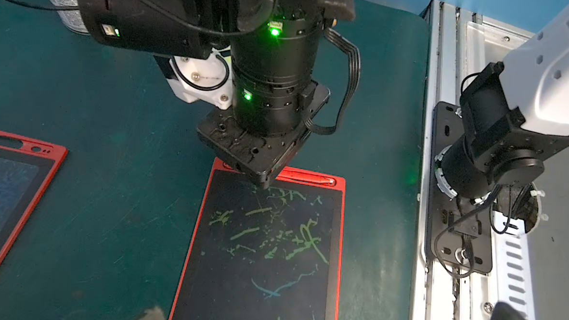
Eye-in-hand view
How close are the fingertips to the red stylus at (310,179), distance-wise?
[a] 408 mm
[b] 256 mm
b
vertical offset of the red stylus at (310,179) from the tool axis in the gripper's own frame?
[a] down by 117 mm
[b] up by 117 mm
a
